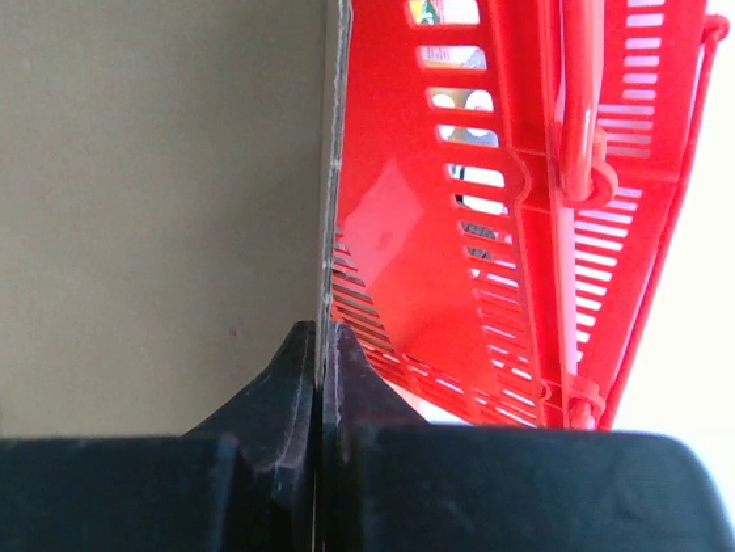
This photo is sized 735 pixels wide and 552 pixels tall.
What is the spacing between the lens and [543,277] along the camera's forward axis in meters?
0.218

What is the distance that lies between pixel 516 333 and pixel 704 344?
0.410 metres

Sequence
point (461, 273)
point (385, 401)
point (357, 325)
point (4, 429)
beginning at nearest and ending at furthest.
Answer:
point (385, 401) < point (461, 273) < point (4, 429) < point (357, 325)

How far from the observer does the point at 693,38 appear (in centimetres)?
41.1

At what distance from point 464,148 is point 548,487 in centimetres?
17.5

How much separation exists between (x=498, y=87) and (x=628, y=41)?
0.339 meters

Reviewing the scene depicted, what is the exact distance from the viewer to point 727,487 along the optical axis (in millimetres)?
632

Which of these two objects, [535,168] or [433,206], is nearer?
[535,168]

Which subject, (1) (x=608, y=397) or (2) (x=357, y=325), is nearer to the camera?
(2) (x=357, y=325)

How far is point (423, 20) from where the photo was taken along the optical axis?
0.177 metres

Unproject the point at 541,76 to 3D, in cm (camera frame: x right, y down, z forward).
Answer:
(4.5, -5.2, 14.8)

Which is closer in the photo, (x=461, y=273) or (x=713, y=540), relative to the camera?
(x=713, y=540)

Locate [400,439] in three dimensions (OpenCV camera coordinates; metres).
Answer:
(0.002, 0.010, 0.034)

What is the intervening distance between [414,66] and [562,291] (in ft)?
0.324

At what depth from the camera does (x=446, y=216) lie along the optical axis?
0.774 feet

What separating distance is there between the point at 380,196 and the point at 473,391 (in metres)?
0.164

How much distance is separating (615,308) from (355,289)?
0.230 m

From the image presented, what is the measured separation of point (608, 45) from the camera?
0.443m

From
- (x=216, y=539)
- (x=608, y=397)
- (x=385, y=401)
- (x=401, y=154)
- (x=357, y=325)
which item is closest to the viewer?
(x=216, y=539)

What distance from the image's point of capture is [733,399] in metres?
0.590

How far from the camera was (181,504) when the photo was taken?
0.102 ft

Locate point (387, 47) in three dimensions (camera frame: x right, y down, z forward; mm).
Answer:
(6, -74, 182)

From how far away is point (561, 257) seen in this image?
20.1 centimetres
